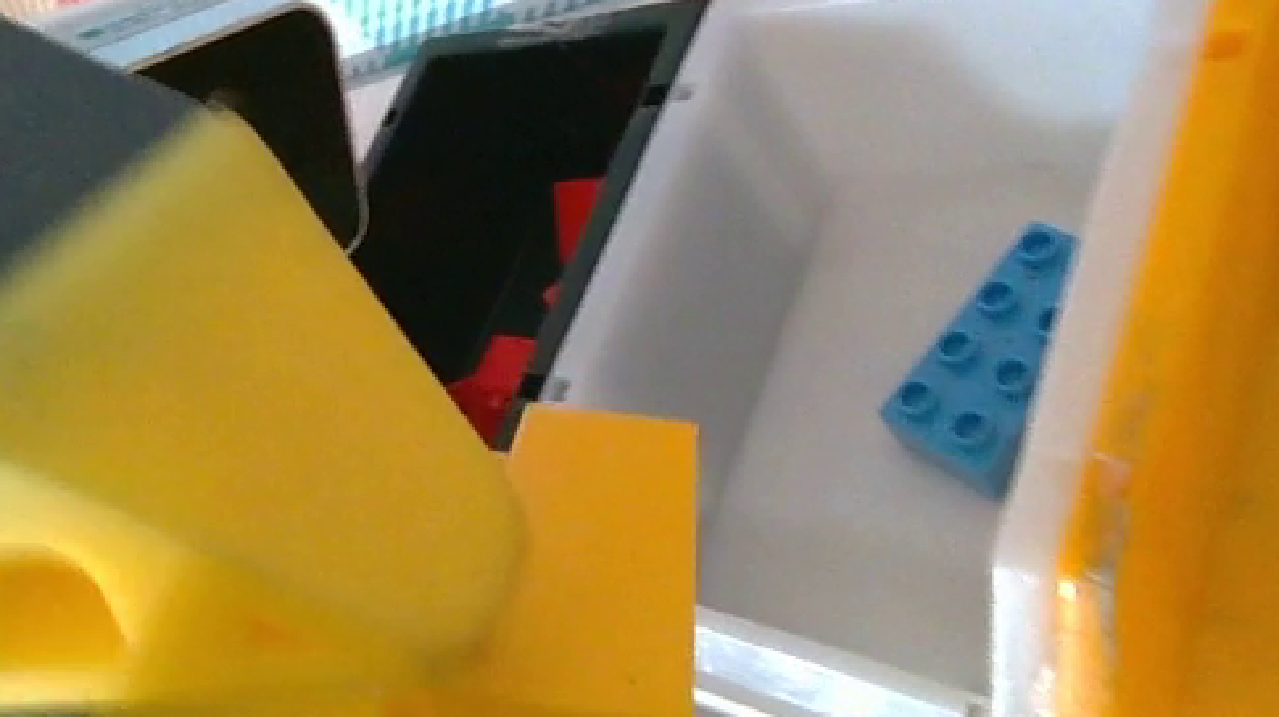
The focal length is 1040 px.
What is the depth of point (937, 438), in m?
0.25
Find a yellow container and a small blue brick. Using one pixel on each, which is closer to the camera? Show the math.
Yellow container: at (1206, 618), depth ~ 21.9 cm
Small blue brick: at (961, 404), depth ~ 25.2 cm
Comparison: 21.9 < 25.2
Answer: yellow container
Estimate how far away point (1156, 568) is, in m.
0.18
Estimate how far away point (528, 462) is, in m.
0.10
